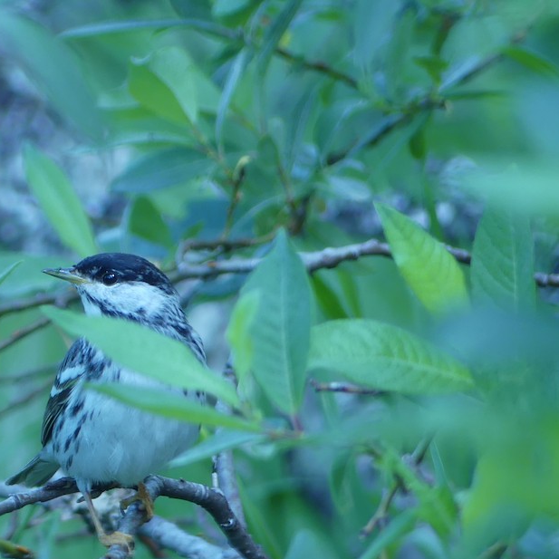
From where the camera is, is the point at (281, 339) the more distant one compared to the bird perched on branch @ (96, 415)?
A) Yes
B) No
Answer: B
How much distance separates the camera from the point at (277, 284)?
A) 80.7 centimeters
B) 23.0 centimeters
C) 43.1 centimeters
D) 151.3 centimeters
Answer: B
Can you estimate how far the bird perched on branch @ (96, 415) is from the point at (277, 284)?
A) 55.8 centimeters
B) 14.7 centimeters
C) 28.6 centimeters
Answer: B
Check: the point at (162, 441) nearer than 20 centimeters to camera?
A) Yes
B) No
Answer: B
